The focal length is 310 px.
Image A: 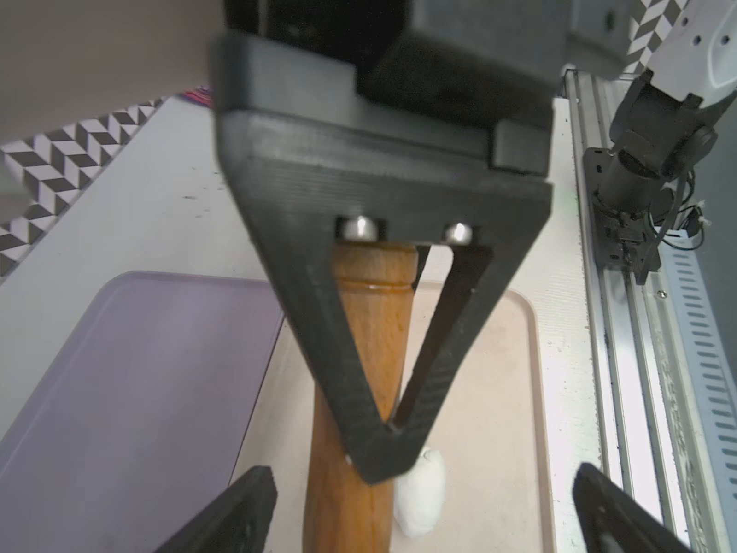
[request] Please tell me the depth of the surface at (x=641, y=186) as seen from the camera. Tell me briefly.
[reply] Somewhere near 31.4 centimeters.
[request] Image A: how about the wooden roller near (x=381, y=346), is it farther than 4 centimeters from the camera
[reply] yes
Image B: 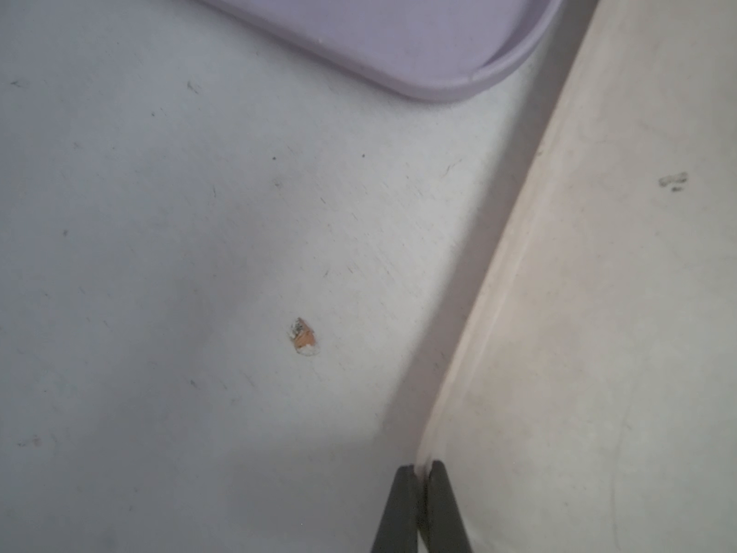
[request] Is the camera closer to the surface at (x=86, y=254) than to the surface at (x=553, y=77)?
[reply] no
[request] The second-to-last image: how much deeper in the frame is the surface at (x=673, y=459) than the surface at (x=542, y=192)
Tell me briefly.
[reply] Close to 18.2 centimeters.
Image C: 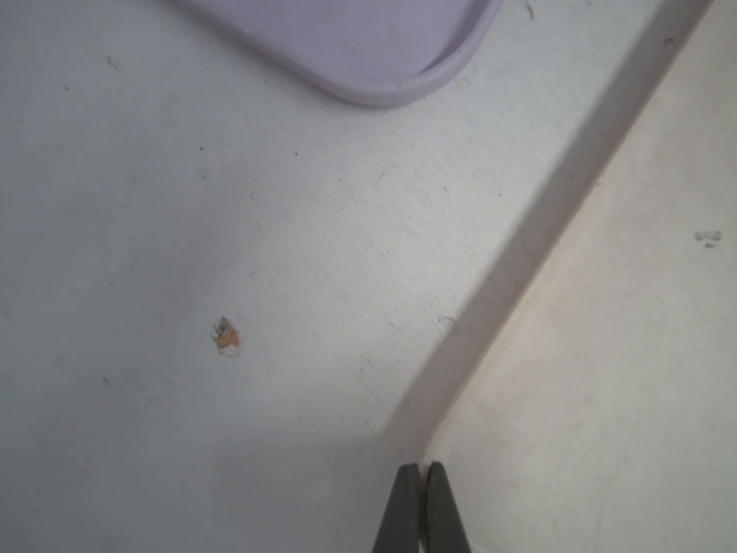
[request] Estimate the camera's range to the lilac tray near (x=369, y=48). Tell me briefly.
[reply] 9.7 centimeters, roughly.
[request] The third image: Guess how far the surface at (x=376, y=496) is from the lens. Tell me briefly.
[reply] 10.3 centimeters or so.
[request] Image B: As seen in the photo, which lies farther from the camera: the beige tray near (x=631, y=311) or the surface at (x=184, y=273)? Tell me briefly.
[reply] The surface at (x=184, y=273), I'd say.
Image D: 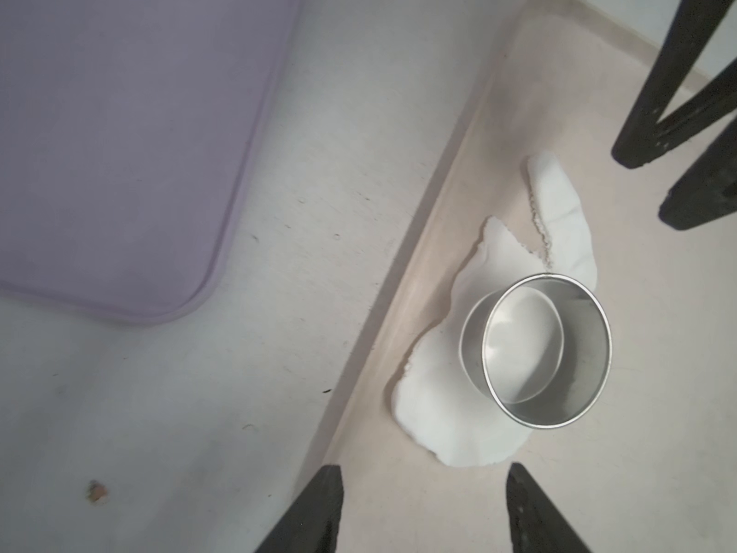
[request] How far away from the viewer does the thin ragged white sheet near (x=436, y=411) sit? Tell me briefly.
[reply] 17.5 centimeters, roughly.
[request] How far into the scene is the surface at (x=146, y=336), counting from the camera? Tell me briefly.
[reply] Close to 17.6 centimeters.
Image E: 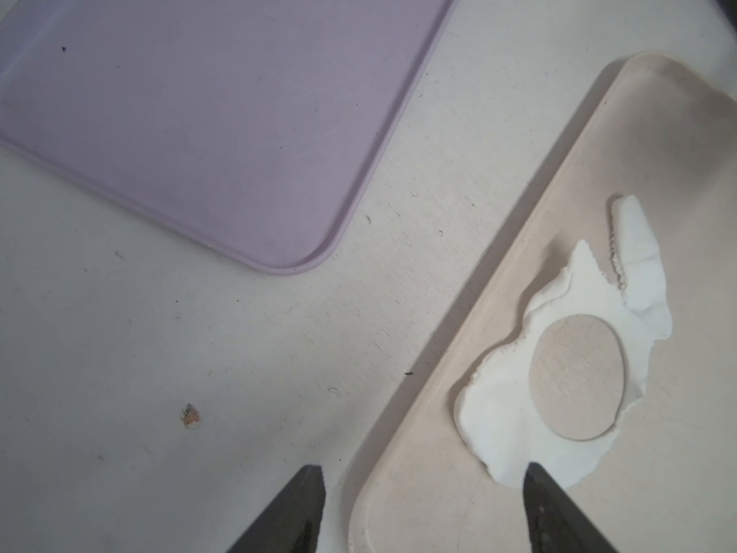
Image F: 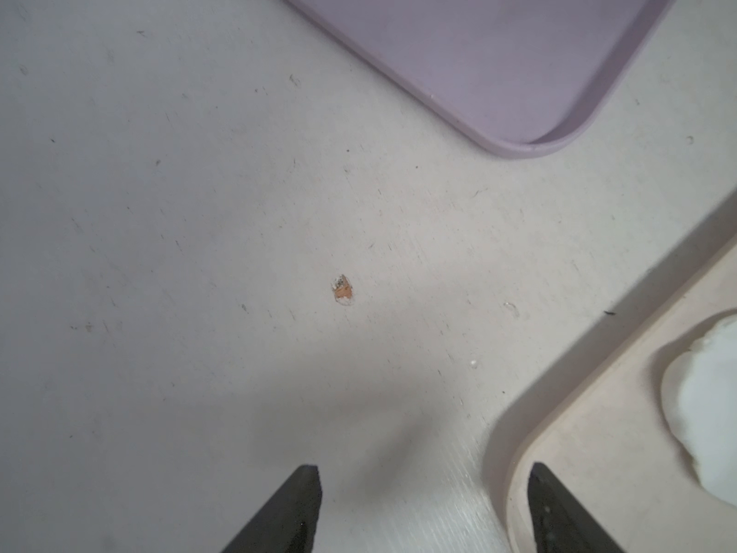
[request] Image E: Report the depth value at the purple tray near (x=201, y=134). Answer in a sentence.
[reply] Its depth is about 20.2 centimeters.
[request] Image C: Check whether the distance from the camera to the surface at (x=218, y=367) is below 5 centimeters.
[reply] no
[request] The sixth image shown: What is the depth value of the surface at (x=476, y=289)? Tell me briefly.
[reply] Around 13.3 centimeters.
